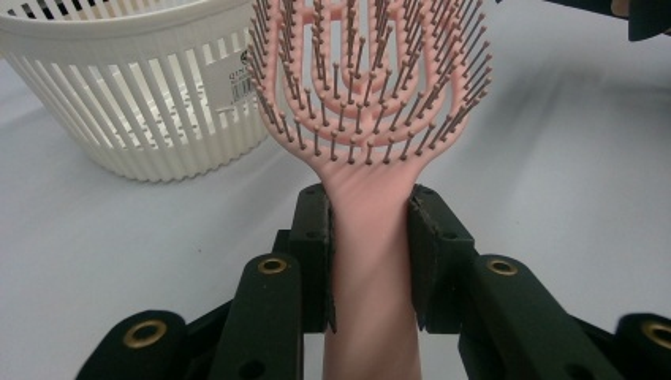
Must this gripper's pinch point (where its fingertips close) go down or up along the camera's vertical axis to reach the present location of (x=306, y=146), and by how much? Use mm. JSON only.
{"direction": "up", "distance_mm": 19}

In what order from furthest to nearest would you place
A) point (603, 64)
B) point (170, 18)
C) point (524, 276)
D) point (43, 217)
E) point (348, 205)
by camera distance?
point (603, 64) → point (43, 217) → point (170, 18) → point (348, 205) → point (524, 276)

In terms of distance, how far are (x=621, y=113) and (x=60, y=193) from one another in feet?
1.378

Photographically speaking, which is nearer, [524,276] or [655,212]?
[524,276]

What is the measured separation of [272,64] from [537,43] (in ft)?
1.227

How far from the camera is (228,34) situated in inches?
6.50

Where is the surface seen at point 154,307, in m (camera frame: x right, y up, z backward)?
(-0.087, -0.057, -0.164)

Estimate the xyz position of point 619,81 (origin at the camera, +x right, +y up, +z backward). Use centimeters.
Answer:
(26.8, 10.3, -32.1)

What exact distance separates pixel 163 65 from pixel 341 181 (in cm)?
11.4

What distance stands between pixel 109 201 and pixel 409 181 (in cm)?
18.9

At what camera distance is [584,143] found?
260 mm

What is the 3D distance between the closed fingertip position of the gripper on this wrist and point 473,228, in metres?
0.117

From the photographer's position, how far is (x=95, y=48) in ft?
0.460

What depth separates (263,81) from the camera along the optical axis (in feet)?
0.310

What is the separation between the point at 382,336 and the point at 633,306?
0.561 ft

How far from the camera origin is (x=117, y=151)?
0.188 m

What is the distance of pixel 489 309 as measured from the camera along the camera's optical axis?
0.061 m

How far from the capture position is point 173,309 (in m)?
0.164

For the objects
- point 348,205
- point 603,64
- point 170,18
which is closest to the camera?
point 348,205

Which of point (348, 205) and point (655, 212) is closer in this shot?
point (348, 205)

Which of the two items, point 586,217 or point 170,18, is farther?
point 586,217

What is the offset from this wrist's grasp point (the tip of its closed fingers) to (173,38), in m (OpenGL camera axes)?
(-0.080, 0.073, -0.035)

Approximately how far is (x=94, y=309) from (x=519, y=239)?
228 mm

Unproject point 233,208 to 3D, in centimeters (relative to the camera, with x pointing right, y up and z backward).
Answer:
(-6.1, -1.1, -20.5)

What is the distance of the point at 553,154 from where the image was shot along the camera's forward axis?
9.87 inches

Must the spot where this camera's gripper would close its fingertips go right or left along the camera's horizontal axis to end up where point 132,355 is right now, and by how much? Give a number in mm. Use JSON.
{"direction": "left", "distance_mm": 41}

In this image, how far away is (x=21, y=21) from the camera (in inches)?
5.27
